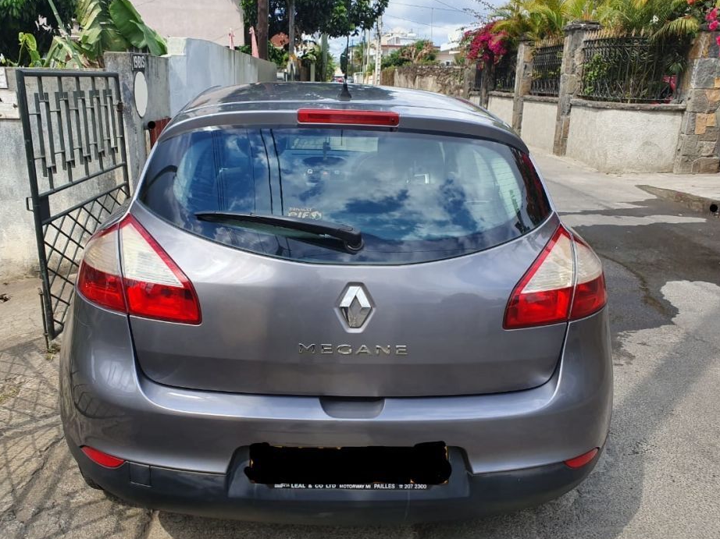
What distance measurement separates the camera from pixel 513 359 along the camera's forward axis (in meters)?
2.11

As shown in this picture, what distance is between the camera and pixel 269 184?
2188mm

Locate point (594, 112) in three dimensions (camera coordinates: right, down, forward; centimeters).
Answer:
(476, -319, 1342)

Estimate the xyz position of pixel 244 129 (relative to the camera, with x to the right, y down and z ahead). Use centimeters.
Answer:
(-40, -49, 225)

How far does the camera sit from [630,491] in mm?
2942

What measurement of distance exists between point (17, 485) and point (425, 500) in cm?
181

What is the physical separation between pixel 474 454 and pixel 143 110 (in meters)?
4.83

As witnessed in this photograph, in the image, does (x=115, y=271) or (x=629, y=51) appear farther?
(x=629, y=51)

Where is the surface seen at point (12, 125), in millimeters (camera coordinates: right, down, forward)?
(-2844, -1177, 5270)

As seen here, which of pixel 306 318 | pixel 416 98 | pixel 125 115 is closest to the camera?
pixel 306 318

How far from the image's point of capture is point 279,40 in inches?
1211

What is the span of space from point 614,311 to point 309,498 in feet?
12.8

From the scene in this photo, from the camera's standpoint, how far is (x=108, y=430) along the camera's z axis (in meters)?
2.07

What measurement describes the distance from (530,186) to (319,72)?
3778 cm

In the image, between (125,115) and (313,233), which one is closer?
(313,233)

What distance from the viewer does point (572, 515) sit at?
9.02ft

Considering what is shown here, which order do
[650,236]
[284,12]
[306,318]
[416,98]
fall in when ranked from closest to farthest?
[306,318] → [416,98] → [650,236] → [284,12]

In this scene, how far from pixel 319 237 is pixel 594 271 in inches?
38.9

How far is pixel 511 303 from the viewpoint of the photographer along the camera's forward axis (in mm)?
2094

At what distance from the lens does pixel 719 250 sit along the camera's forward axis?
7216 millimetres

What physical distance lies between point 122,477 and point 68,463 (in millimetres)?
1050

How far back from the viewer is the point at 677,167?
12426 mm
